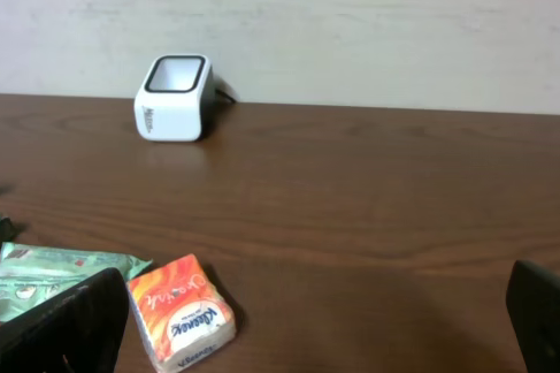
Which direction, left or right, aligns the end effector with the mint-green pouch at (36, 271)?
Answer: left
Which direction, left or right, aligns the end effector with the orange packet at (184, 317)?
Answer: left
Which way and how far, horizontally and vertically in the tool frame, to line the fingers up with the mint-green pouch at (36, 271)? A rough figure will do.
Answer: 20 cm to the left; 12 cm down
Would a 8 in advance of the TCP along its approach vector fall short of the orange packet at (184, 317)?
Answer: no
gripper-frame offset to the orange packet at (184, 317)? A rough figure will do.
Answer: 8 cm to the left; 12 cm down; 10 cm forward
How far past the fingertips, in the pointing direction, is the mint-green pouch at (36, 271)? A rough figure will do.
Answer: approx. 14 cm
